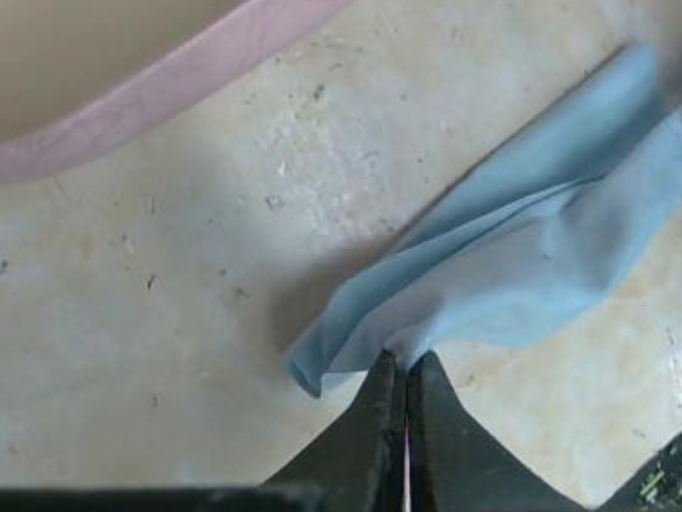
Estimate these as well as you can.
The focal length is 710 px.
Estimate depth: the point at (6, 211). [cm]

15cm.

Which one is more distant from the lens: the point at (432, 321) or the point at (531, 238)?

The point at (531, 238).

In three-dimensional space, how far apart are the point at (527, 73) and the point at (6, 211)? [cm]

13cm.

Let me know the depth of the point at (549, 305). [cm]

18cm.

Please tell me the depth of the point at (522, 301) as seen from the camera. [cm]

17cm.

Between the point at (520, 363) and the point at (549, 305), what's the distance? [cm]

3cm.

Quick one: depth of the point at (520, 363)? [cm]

20cm.

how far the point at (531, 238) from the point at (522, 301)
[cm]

2cm.

